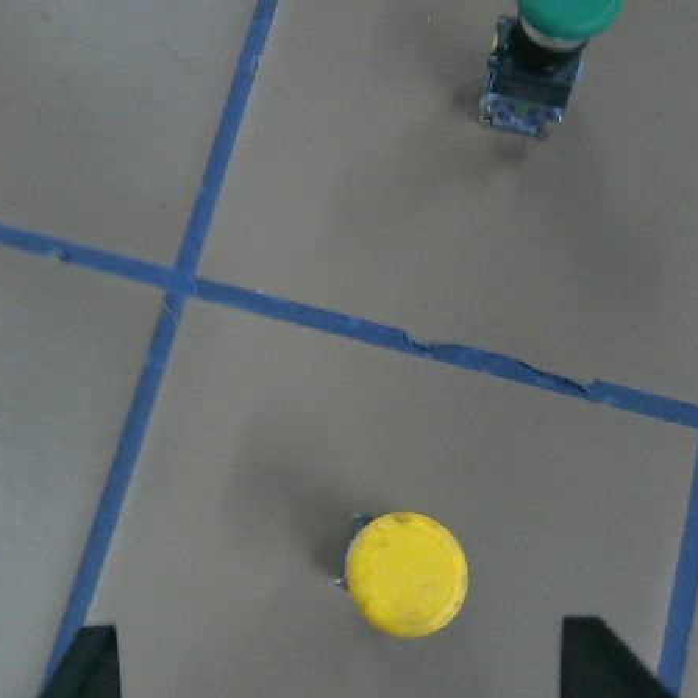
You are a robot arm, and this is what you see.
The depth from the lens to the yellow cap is 9 inches.
